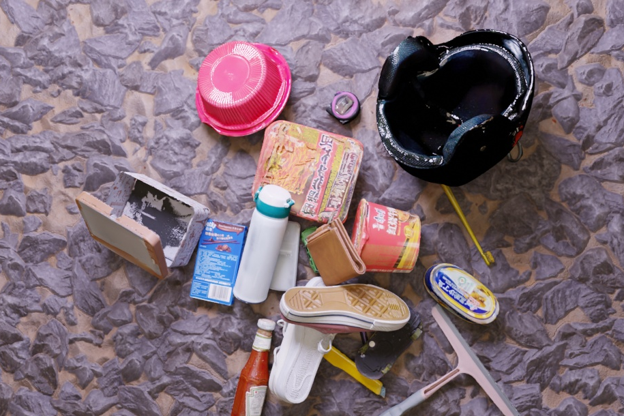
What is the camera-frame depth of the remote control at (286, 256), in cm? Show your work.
Edges: (297, 222), (279, 291)
Real span across the line of sight ≈ 13.8 cm
Apparent span = √((297 - 279)² + (291 - 222)²) = 71 px
Focal length ≈ 630 px
Distance = focal length × real span / apparent span = 630 × 13.8 / 71 = 122.5 cm
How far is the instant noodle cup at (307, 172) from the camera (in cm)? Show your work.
Edges: (258, 160), (355, 185)
Real span across the line of sight ≈ 18.7 cm
Apparent span = √((355 - 258)² + (185 - 160)²) = 100 px
Distance = focal length × real span / apparent span = 630 × 18.7 / 100 = 117.8 cm
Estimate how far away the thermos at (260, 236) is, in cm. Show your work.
Edges: (277, 185), (243, 302)
Real span across the line of sight ≈ 22.3 cm
Apparent span = √((277 - 243)² + (302 - 185)²) = 122 px
Distance = focal length × real span / apparent span = 630 × 22.3 / 122 = 115.2 cm
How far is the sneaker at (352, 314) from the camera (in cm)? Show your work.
Edges: (281, 314), (408, 306)
Real span across the line of sight ≈ 23.1 cm
Apparent span = √((408 - 281)² + (314 - 306)²) = 127 px
Distance = focal length × real span / apparent span = 630 × 23.1 / 127 = 114.6 cm
